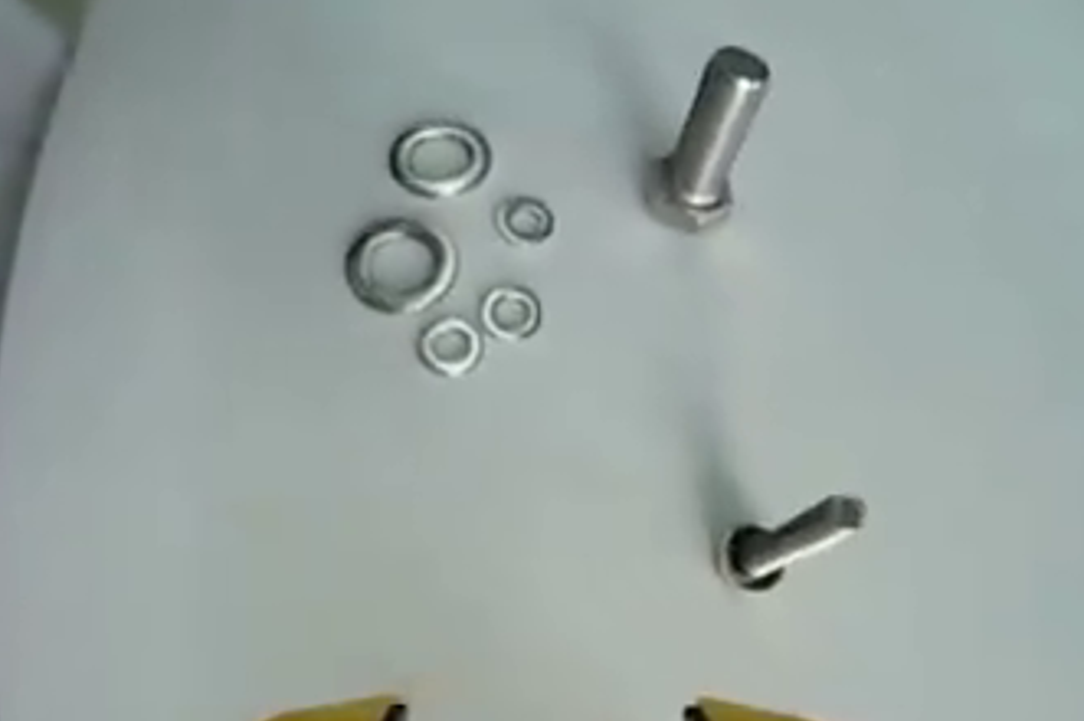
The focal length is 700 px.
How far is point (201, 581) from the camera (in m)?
0.17
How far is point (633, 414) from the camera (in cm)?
20.3
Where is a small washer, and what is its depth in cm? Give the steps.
Position in the image: (433, 136)
Edges: (391, 160), (489, 160)
Size in the image = 489 − 391 = 98 px
True size ≈ 3.5 cm
Distance from the camera = focal length × true size / size in the image = 700 × 3.5 / 98 = 25.0 cm
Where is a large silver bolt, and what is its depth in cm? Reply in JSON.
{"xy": [689, 185], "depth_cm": 21.7}
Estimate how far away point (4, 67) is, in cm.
23.1
